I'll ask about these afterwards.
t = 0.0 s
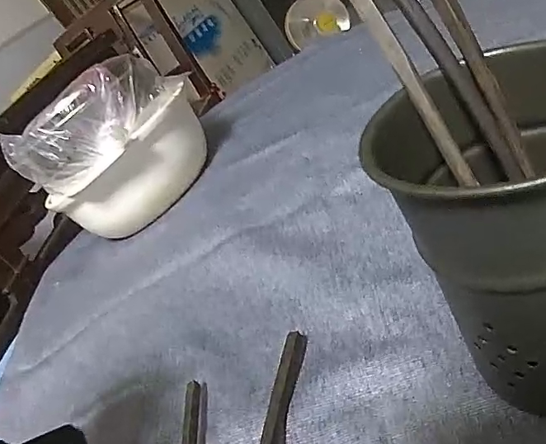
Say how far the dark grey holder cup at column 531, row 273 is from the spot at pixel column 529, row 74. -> Roughly 7.5 centimetres
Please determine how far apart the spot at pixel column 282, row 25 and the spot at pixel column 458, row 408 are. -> Roughly 302.5 centimetres
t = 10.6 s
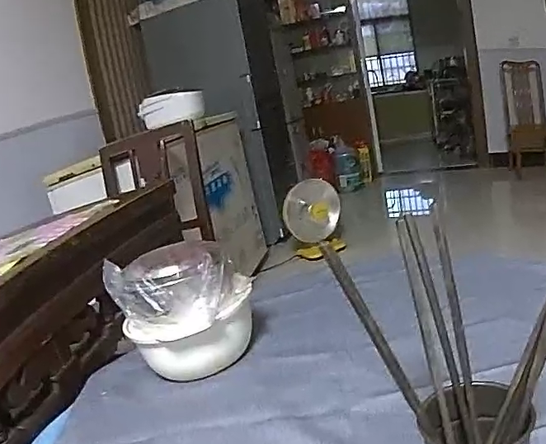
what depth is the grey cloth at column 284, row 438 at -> Roughly 47.5 centimetres
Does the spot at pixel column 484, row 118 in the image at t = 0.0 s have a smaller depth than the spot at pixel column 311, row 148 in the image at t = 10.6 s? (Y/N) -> Y
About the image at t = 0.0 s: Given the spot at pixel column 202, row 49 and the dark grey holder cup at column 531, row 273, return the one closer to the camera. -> The dark grey holder cup at column 531, row 273
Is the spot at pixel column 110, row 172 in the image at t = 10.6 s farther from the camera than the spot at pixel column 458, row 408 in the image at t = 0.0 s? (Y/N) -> Y
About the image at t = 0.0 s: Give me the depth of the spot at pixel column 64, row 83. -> Roughly 77.7 centimetres
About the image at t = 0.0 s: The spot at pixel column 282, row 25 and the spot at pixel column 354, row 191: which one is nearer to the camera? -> The spot at pixel column 354, row 191
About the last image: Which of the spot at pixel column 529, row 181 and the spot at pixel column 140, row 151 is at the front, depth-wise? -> The spot at pixel column 140, row 151
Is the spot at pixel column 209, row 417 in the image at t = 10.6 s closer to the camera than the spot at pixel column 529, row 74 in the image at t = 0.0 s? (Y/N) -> N
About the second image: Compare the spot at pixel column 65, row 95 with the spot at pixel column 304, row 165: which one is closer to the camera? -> The spot at pixel column 65, row 95
